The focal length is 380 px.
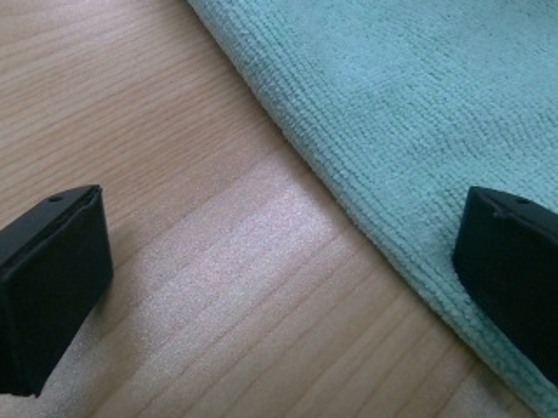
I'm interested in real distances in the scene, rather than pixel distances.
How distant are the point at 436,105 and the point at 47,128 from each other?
0.113 meters

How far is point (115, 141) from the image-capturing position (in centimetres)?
10.9

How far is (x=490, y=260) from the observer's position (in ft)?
0.261

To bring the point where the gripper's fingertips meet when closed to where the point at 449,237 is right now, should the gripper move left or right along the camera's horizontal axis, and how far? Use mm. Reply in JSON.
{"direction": "right", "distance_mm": 37}

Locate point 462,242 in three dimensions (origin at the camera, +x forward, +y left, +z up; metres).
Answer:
(0.087, -0.041, -0.008)

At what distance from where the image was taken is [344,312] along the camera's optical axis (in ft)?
0.310

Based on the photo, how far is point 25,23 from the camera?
0.126 meters

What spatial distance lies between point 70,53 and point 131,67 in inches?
0.87

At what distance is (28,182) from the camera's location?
0.101 metres

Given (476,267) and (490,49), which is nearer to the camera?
(476,267)

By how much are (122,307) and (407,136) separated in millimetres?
85

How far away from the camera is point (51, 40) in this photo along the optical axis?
12.3 cm

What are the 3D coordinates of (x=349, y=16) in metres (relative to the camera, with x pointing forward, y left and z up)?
(0.118, -0.022, 0.060)

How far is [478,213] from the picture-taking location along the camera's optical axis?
0.082m

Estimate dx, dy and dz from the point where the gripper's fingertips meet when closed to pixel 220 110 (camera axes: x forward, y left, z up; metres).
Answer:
(0.004, 0.022, 0.037)

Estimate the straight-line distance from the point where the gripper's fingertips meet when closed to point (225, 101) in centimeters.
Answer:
4.6

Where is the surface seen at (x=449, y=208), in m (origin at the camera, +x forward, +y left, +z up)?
(0.095, -0.042, 0.000)

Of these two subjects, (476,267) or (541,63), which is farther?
(541,63)

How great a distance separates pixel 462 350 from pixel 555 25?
11.6 cm

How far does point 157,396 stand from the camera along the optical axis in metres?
0.083

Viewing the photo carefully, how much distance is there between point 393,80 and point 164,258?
0.080 m

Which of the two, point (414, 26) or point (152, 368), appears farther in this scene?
point (414, 26)

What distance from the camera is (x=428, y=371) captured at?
0.298 ft

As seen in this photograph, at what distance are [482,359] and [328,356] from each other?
36 millimetres

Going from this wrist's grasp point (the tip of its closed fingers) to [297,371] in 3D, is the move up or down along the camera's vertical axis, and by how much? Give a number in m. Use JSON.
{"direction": "down", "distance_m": 0.031}
